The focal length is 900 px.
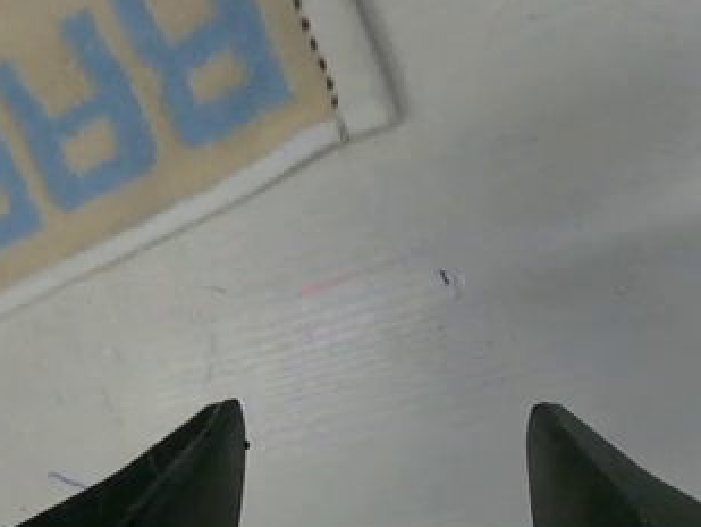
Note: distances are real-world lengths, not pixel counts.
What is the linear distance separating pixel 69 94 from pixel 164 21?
34 mm

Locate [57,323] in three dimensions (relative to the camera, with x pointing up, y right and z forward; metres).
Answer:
(-0.017, -0.083, 0.258)

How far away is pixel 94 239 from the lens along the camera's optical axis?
0.25 m

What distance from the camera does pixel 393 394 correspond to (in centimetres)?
23.2

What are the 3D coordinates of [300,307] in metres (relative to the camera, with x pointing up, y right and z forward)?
(-0.012, -0.013, 0.233)

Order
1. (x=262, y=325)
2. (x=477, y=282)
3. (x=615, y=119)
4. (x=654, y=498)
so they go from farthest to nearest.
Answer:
(x=262, y=325) → (x=477, y=282) → (x=615, y=119) → (x=654, y=498)

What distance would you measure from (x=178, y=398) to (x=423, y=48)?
11.8 centimetres

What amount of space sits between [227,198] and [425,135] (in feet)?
0.18

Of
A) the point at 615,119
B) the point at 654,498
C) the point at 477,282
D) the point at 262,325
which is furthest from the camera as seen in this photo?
the point at 262,325

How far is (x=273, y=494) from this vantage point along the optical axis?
0.25m

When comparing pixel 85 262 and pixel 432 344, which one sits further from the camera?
pixel 85 262

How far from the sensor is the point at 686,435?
21.2 centimetres

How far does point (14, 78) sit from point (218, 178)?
0.06 meters

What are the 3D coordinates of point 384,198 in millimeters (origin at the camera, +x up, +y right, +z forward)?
(15, 8, 218)

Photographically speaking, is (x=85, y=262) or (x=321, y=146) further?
(x=85, y=262)

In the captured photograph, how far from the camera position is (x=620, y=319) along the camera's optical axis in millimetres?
209

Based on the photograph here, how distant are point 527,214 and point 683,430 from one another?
0.214 feet

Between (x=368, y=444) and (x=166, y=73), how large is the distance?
0.356ft

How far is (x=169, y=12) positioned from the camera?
222 mm

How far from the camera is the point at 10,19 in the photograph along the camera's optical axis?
23.5 centimetres

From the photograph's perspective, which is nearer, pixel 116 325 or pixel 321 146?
pixel 321 146

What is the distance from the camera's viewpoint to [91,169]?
24.0 centimetres

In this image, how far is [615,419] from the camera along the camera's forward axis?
21.6 cm
